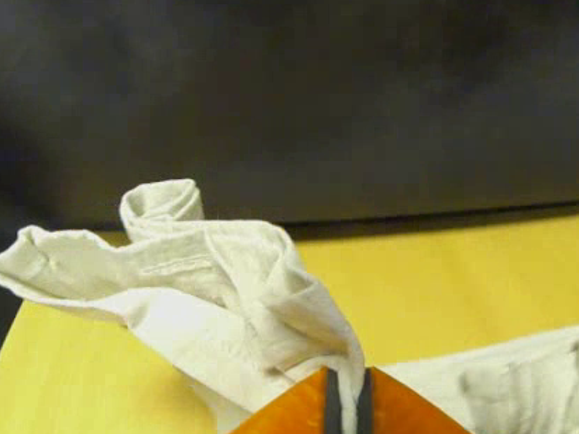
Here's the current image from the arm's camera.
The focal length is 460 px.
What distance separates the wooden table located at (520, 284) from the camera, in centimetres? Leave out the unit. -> 43.1
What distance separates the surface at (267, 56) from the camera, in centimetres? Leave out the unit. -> 34.4
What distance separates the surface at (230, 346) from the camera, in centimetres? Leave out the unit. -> 15.8
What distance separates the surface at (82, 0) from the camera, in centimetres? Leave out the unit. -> 28.6
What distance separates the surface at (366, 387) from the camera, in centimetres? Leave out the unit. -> 12.5
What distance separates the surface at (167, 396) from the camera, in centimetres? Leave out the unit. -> 33.5
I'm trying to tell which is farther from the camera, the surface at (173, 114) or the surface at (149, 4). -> surface at (173, 114)
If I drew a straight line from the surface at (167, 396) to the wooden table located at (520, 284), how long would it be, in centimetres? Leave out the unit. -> 37.1
